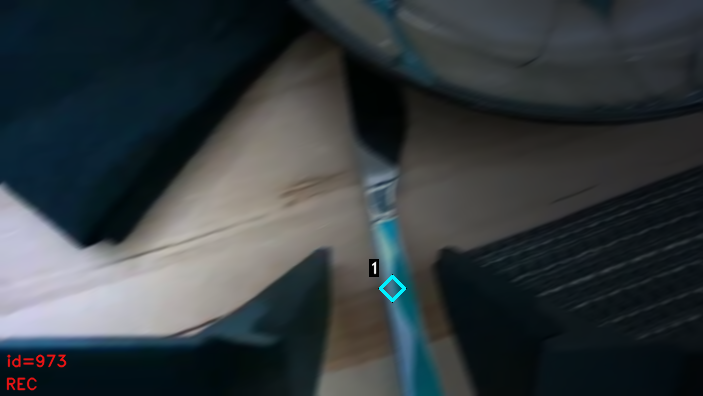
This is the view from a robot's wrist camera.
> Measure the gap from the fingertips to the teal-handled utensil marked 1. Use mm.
8
